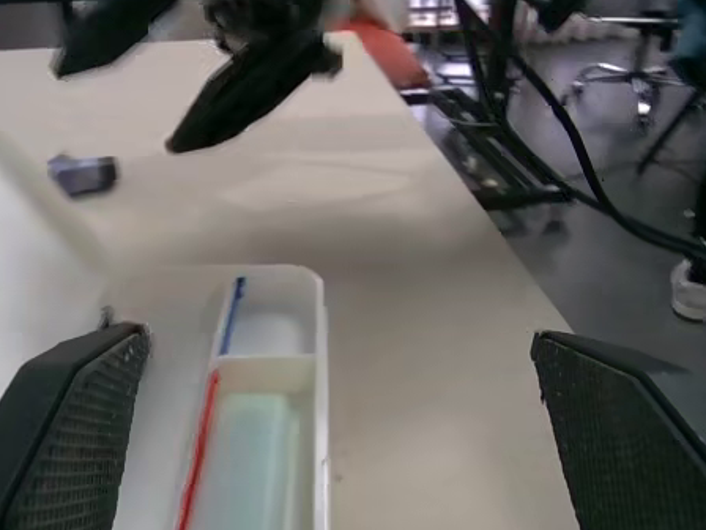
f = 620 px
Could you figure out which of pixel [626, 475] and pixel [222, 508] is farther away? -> pixel [222, 508]
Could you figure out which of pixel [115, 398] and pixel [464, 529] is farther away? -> pixel [464, 529]
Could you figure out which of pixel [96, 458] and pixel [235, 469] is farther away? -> pixel [235, 469]
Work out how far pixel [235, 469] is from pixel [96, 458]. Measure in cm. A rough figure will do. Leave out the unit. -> 13
